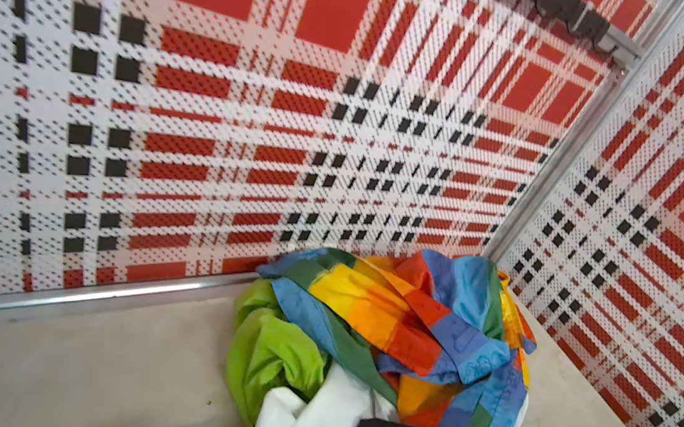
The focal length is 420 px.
delta depth the point at (665, 132) vs the point at (119, 390)? [centimetres]
25

Estimate the distance from the camera to the point at (206, 413). [centimetres]
44

what's the real distance the point at (439, 29) to the point at (206, 413)
[centimetres]
48

closer one? the point at (148, 359) / the point at (661, 81)
point at (148, 359)

How long would a straight line from the point at (665, 132) to the point at (207, 307) be? [centimetres]
77

distance the point at (119, 390) and the point at (148, 359)
[centimetres]
4

